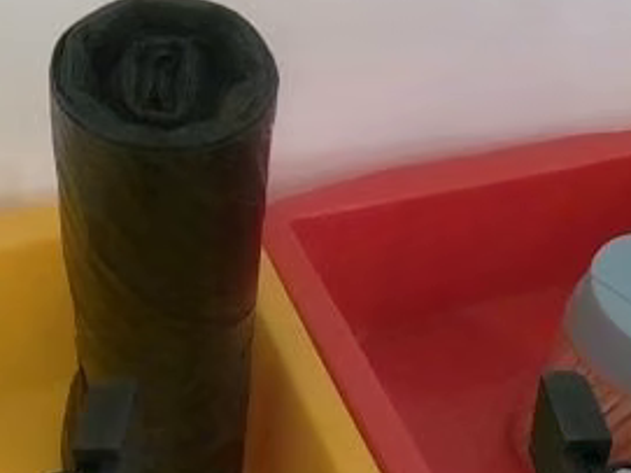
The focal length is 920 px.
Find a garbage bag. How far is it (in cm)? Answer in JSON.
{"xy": [161, 273], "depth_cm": 18.5}
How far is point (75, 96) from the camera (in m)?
0.169
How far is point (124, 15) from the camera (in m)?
0.184
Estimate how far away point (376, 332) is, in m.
0.354
